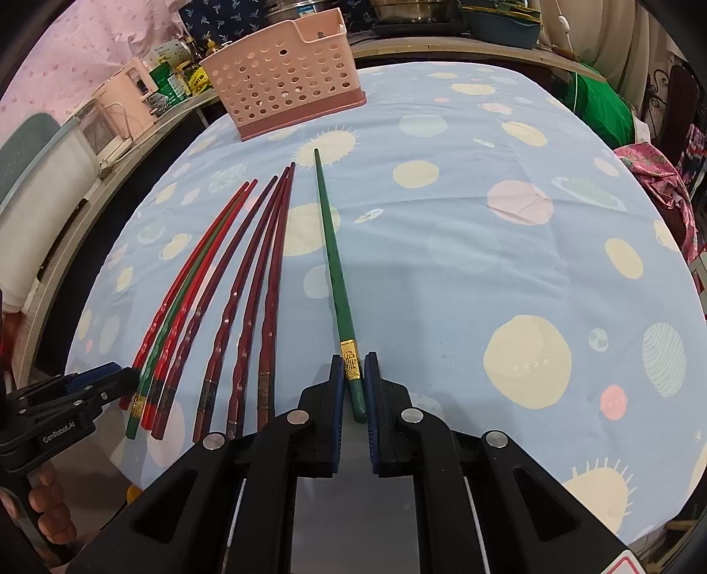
Pixel column 261, row 216 is at a depth of 202 mm.
The camera's distance to pixel column 416, row 216 comes out to 167 mm.
A straight line from pixel column 251, row 376 to pixel column 501, row 457 would be 127 mm long.
The distance from the camera to pixel column 251, row 376 is 138 mm.
Pixel column 394, row 123 is at a depth of 236 mm.
With pixel column 501, row 457 set to zero depth, pixel column 341, row 494 sits at 45 mm.
Going straight from pixel column 416, row 216 to pixel column 211, row 300 covers 150 mm.
